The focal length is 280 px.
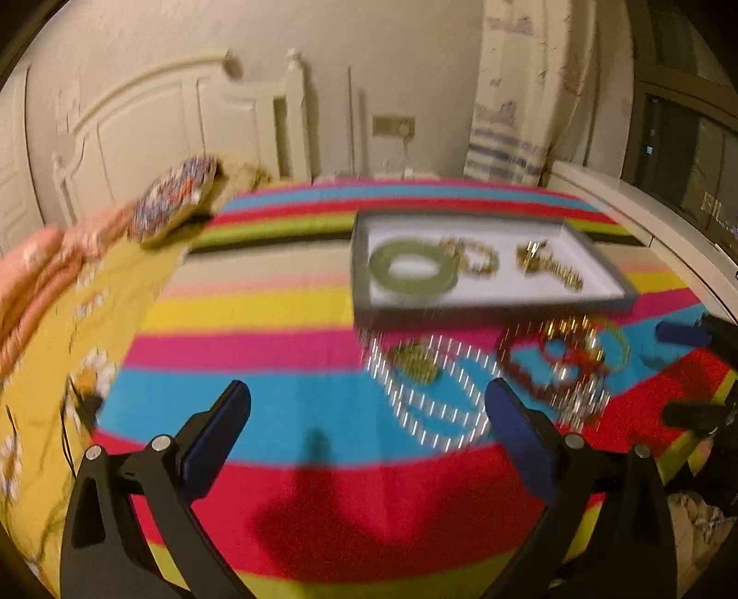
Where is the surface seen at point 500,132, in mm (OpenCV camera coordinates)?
(443, -572, 753)

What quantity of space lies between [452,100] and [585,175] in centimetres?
71.7

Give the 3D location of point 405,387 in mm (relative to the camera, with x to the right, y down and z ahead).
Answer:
(24, 54, 178)

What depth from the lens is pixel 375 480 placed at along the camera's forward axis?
13.2cm

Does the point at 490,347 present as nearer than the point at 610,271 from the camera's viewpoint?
Yes

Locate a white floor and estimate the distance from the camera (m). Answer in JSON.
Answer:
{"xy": [595, 281], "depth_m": 0.261}

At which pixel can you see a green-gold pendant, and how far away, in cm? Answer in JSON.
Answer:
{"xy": [415, 364], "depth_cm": 19.2}

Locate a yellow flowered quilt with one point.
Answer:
(60, 350)

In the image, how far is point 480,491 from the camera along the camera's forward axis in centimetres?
12.1

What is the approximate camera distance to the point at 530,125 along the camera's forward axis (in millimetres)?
648

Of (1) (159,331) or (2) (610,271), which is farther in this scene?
(2) (610,271)

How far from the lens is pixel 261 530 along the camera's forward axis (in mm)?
106

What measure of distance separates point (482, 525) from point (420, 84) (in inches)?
51.22

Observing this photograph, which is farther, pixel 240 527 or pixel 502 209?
pixel 502 209

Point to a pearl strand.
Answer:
(434, 406)

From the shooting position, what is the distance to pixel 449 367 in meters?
0.189

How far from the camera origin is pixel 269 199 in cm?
46.5

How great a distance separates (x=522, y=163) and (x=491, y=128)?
15.7 cm

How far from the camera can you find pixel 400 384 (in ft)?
0.592

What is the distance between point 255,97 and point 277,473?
120.9 centimetres

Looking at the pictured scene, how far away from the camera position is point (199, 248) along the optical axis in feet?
1.123

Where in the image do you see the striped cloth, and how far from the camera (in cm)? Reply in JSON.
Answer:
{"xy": [277, 304], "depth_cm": 24.5}

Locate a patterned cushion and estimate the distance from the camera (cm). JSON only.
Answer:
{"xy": [175, 198], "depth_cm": 66.2}
